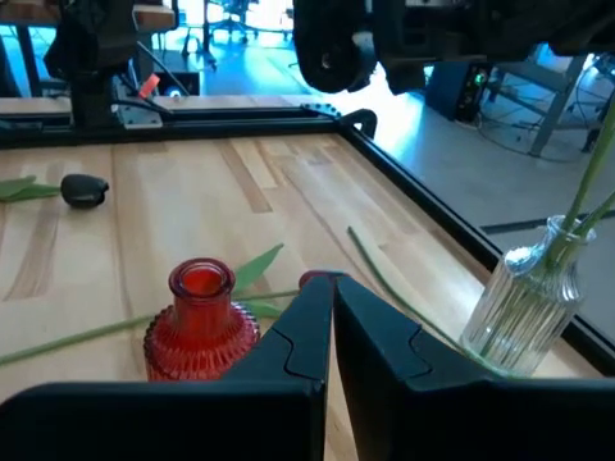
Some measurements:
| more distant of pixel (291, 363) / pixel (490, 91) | Pixel (490, 91). |
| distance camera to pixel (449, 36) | 233 millimetres. |
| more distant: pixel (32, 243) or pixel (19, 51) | Pixel (19, 51). |
